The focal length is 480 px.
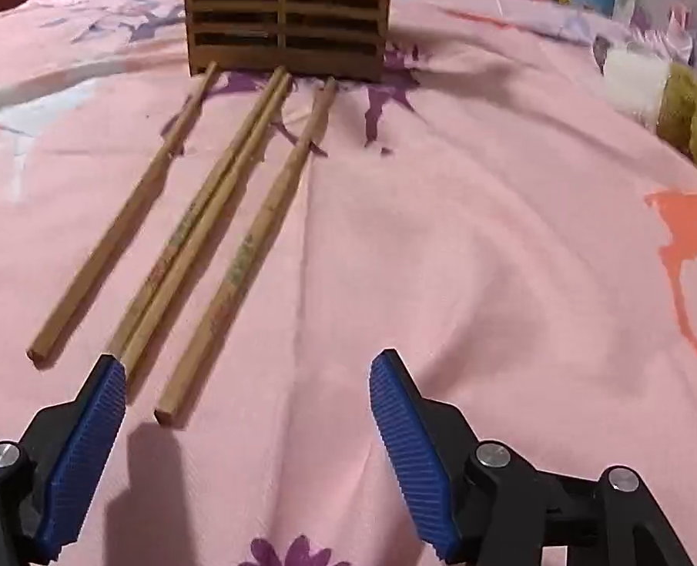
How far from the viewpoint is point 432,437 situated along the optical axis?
0.088m

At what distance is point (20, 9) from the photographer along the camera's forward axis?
493mm

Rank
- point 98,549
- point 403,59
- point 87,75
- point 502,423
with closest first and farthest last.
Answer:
point 98,549, point 502,423, point 87,75, point 403,59

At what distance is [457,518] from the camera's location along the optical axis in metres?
0.071

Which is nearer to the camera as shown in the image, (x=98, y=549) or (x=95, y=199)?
(x=98, y=549)

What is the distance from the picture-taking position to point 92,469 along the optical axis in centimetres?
7.9

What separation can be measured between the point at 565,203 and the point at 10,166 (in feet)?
0.966

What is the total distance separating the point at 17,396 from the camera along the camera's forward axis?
0.379 feet

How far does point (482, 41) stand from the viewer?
42.9 cm

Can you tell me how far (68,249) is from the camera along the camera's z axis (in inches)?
6.46

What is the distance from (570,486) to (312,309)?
102 mm

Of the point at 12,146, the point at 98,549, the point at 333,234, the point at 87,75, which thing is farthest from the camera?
the point at 87,75

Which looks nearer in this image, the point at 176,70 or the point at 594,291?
the point at 594,291

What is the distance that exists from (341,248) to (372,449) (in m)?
0.083

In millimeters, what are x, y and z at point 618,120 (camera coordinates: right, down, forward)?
(201, -108, 289)

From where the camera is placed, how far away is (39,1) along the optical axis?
51.5 cm

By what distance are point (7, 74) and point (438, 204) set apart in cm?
36.6

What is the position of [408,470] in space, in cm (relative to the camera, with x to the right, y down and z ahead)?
(1.4, 3.8, 9.3)

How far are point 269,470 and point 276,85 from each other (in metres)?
0.241

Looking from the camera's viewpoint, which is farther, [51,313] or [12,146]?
[12,146]

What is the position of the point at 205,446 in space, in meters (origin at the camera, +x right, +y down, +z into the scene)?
(-0.037, 0.045, 0.118)

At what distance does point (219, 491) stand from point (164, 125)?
8.16 inches

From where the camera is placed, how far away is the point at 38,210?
0.588ft
